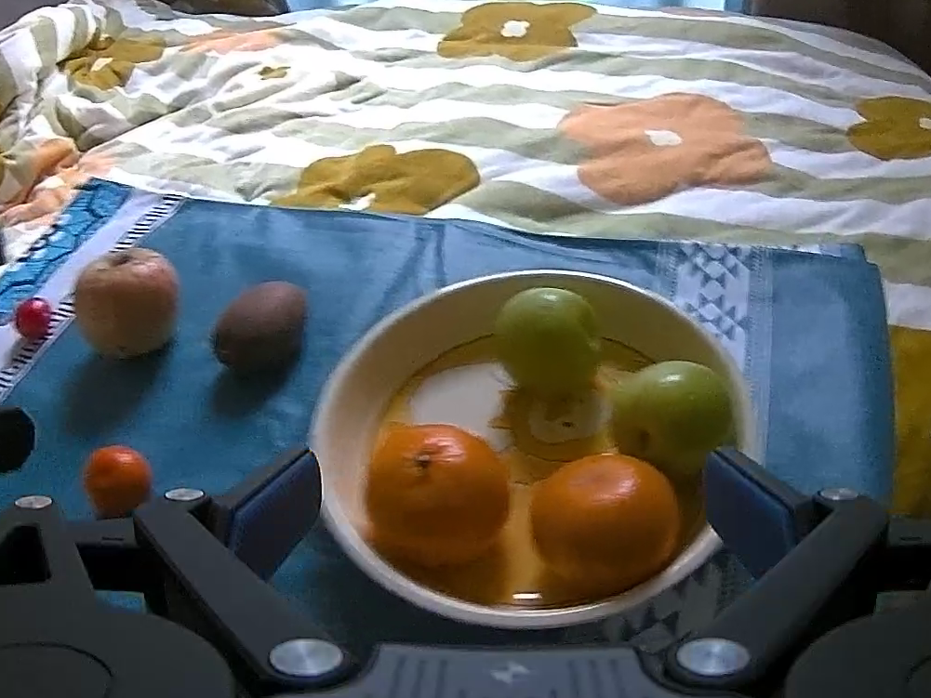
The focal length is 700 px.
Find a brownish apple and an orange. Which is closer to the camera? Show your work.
Brownish apple: pixel (127, 289), depth ≈ 36.3 cm
Orange: pixel (438, 486), depth ≈ 25.3 cm
Compare the depths: 25.3 < 36.3
Closer: orange
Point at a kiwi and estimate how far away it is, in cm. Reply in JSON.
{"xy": [257, 335], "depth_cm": 36.1}
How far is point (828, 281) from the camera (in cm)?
38.4
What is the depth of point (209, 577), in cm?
6.9
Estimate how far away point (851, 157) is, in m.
0.821
